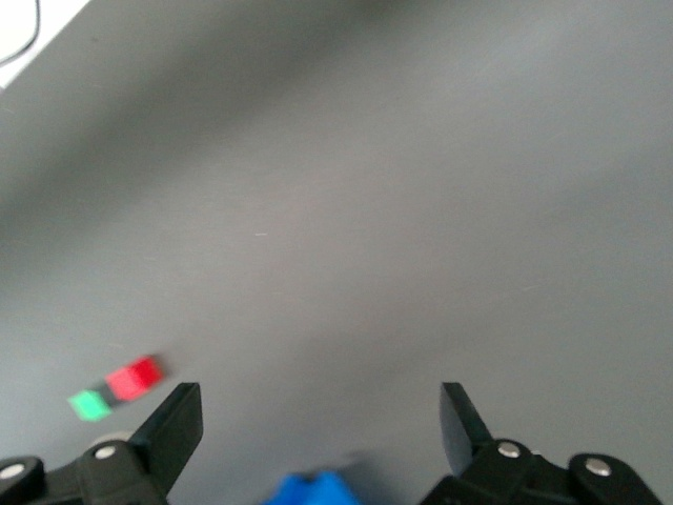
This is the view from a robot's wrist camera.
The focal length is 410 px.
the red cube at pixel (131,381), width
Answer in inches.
approx. 1.6 inches
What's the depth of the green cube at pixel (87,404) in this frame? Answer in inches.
approx. 21.6 inches
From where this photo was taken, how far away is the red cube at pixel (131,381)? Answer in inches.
approx. 19.9 inches
